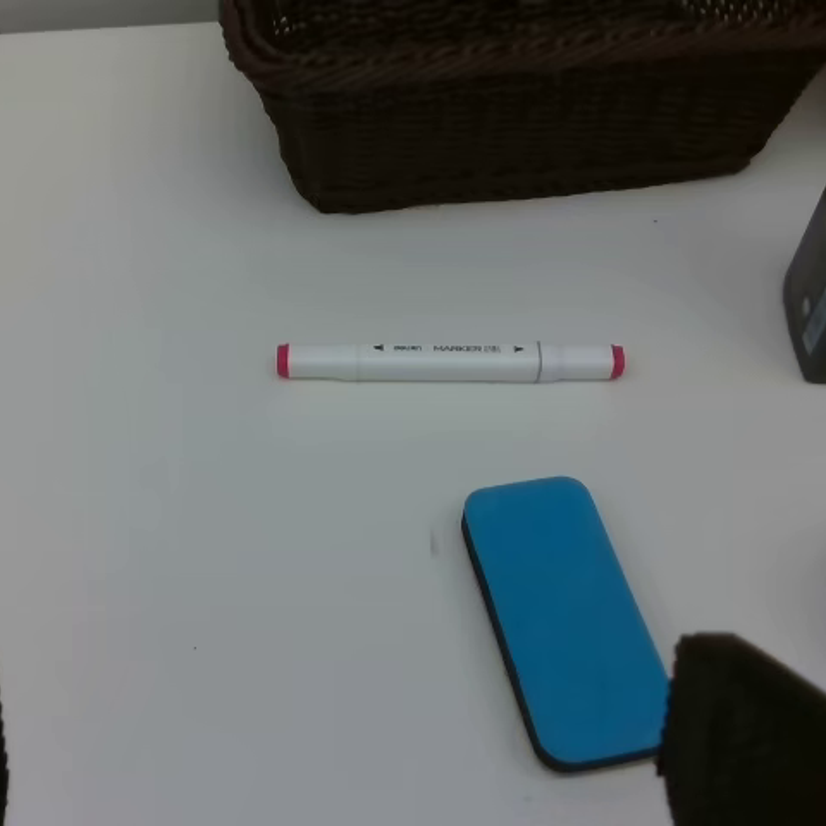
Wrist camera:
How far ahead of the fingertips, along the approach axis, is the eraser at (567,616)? about 0.211 metres
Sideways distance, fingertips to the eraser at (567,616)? 0.092 metres right
